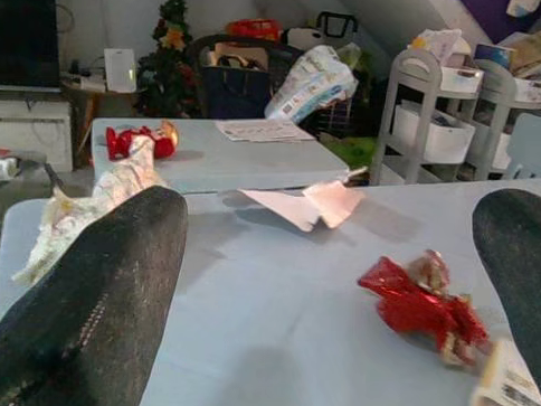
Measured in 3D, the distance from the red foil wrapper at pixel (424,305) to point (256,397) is 5 inches.
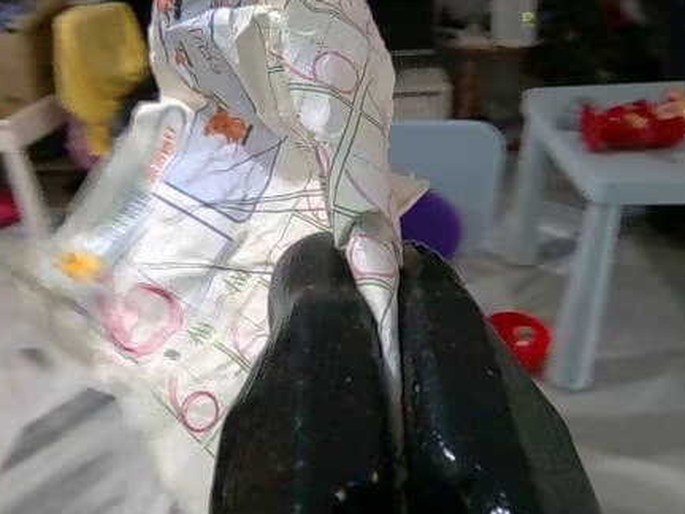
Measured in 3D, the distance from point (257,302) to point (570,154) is 44 inches.
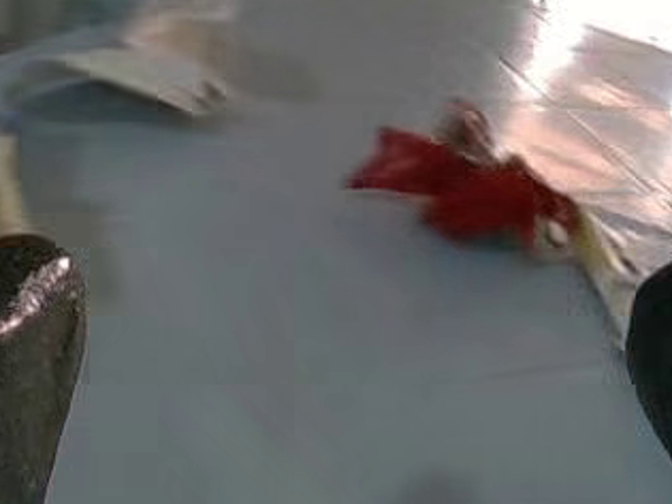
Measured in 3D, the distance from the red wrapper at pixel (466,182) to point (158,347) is 6 inches.
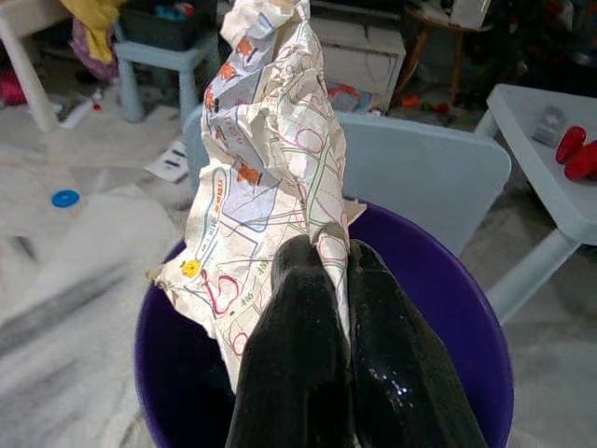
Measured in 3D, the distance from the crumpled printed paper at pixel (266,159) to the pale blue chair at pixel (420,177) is 13 inches.
